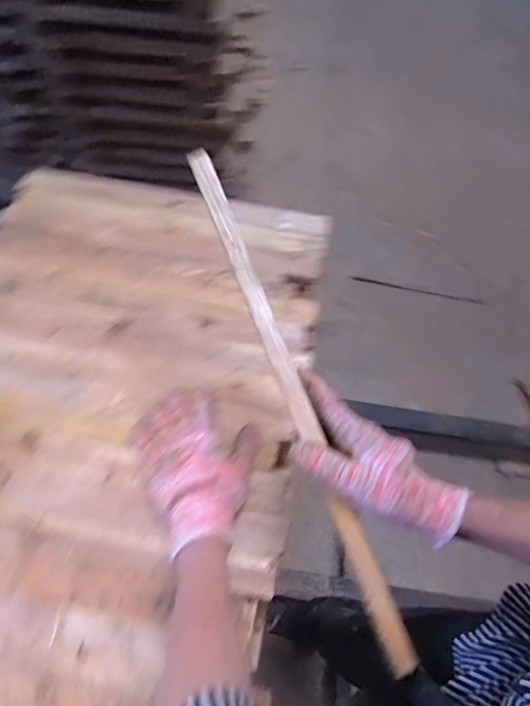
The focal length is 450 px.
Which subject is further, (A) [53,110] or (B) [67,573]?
(A) [53,110]

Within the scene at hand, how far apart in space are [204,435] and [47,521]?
19.1cm

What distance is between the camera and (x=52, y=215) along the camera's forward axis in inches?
27.67

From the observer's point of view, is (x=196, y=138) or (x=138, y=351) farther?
(x=196, y=138)

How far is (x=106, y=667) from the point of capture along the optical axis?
0.435m

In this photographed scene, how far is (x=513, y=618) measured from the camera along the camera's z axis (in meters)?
0.481

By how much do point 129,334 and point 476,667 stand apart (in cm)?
54.2

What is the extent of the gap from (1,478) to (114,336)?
0.684ft

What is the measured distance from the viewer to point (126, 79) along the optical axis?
1.258m

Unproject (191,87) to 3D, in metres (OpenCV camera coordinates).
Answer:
(-0.196, -0.708, 1.206)

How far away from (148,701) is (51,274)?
0.528 m

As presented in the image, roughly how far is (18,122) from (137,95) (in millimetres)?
415

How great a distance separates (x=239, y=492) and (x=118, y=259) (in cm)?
39.0

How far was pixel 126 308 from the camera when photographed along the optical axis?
0.615 meters

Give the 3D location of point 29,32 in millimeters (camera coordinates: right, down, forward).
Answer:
(-628, -853, 1203)

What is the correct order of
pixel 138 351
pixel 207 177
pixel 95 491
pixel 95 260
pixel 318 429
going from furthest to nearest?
pixel 95 260 → pixel 138 351 → pixel 95 491 → pixel 207 177 → pixel 318 429

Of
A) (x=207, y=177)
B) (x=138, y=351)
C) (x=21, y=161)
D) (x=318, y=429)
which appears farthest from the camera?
(x=21, y=161)

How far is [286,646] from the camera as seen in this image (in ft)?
3.596

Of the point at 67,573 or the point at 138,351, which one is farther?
the point at 138,351

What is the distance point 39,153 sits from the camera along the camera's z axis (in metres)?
1.469

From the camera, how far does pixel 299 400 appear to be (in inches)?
16.10

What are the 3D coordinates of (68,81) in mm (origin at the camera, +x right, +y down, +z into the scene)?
(-560, -776, 1290)

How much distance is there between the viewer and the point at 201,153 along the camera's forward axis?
438 millimetres
